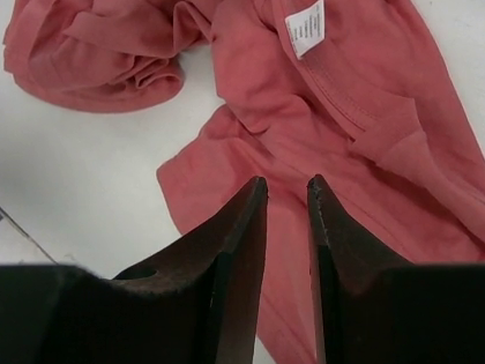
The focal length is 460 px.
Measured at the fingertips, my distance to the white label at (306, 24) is 13.4 cm.
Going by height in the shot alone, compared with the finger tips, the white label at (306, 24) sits higher.
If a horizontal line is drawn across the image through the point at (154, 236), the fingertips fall above it.
